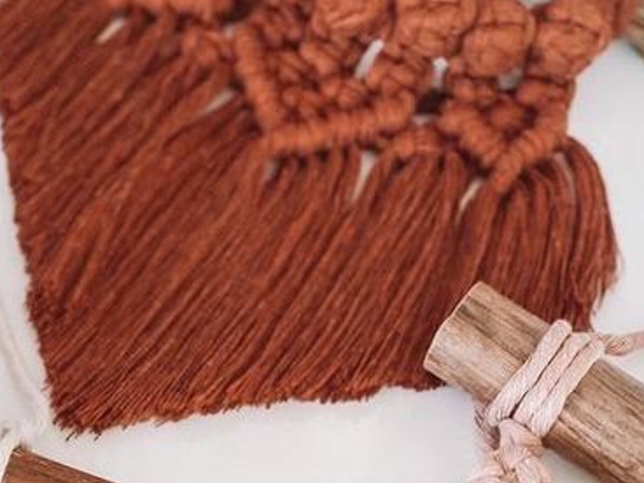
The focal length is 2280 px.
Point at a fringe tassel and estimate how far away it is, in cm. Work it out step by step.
Location: (240, 221)
Edges: (4, 142), (587, 321)
Apparent size = √((587 - 4)² + (321 - 142)²) = 610 px
True size ≈ 14.7 cm
Distance = focal length × true size / apparent size = 2280 × 14.7 / 610 = 54.9 cm
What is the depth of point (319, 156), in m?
0.562
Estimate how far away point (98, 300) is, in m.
0.540
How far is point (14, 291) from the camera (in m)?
0.544
